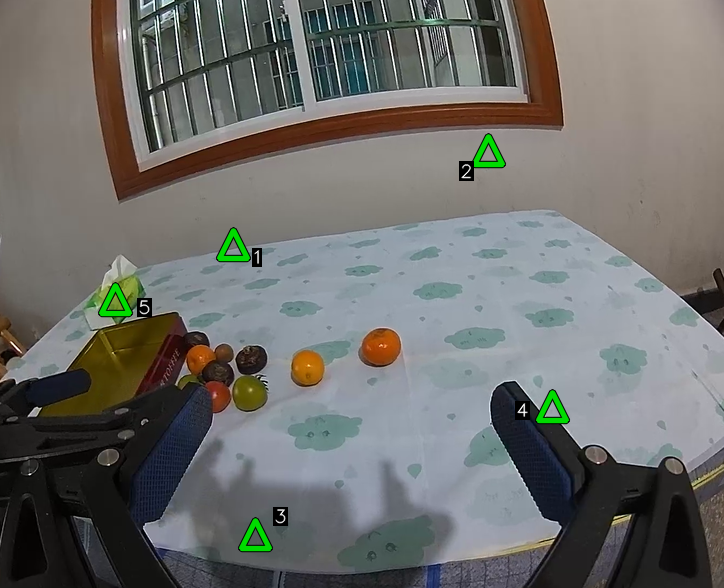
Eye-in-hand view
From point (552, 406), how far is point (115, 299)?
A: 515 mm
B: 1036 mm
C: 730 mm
C
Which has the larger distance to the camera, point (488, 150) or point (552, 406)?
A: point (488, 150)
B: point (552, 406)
A
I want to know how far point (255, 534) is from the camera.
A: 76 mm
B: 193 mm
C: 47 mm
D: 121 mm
B
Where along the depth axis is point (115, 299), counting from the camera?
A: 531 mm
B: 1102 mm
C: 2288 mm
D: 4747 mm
A
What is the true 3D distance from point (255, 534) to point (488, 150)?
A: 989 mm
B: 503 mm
A
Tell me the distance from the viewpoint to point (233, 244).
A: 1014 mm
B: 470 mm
A
